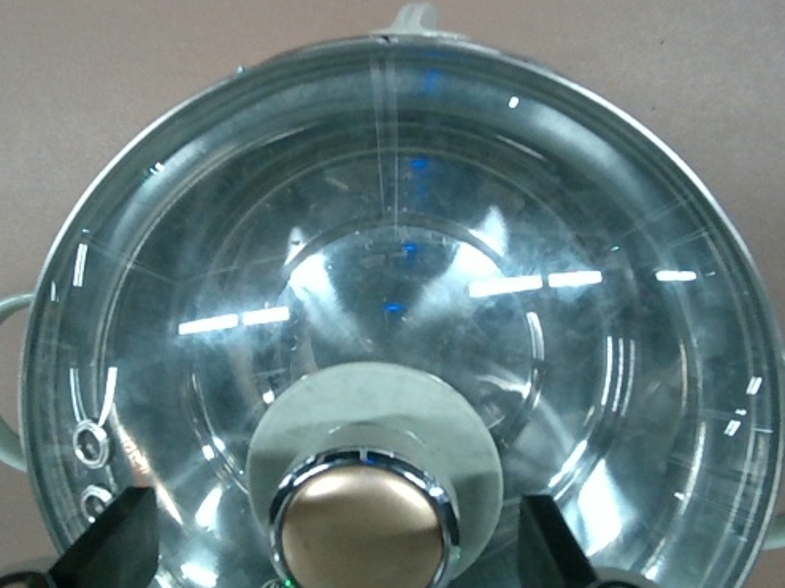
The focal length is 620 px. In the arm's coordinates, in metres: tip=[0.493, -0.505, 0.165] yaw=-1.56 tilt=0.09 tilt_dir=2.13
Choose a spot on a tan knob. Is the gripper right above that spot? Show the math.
Tan knob: pixel (363, 544)
Spot straight below the gripper: (339, 525)
Error right in the picture ≈ 0.009 m
Error up in the picture ≈ 0.010 m (measured in the arm's xy plane; from this camera angle, the point appears below the landing spot)
Picture right, in the arm's axes = (cos(yaw), sin(yaw)) = (cos(-1.56), sin(-1.56)) = (0.011, -1.000)
Picture up, in the arm's axes = (-sin(yaw), cos(yaw)) = (1.000, 0.011)
Move = error right × picture right + error up × picture up = 0.009 × (0.011, -1.000) + 0.010 × (1.000, 0.011) = (0.010, -0.009) m
Goal = tip + move = (0.493, -0.505) + (0.010, -0.009) = (0.503, -0.514) m
Length of the move = √(0.010² + (-0.009)²) = 0.013 m
Lined up (within 0.02 m)? 0.013 < 0.02, so yes
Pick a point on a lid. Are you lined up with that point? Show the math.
Lid: pixel (427, 206)
Spot straight below the gripper: (339, 525)
Error right in the picture ≈ 0.024 m
Error up in the picture ≈ 0.084 m
Picture right, in the arm's axes = (cos(yaw), sin(yaw)) = (cos(-1.56), sin(-1.56)) = (0.011, -1.000)
Picture up, in the arm's axes = (-sin(yaw), cos(yaw)) = (1.000, 0.011)
Move = error right × picture right + error up × picture up = 0.024 × (0.011, -1.000) + 0.084 × (1.000, 0.011) = (0.084, -0.023) m
Goal = tip + move = (0.493, -0.505) + (0.084, -0.023) = (0.577, -0.528) m
Length of the move = √(0.084² + (-0.023)²) = 0.087 m
Lined up (within 0.02 m)? 0.087 ≥ 0.02, so no
